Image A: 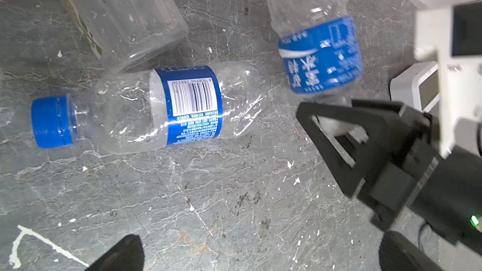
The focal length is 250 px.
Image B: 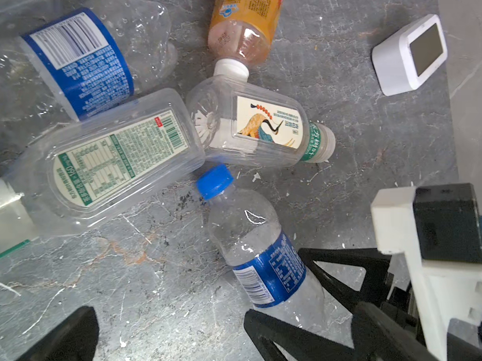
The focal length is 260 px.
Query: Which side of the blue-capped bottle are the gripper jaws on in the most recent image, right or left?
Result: right
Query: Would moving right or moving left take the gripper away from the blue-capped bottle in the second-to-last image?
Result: right
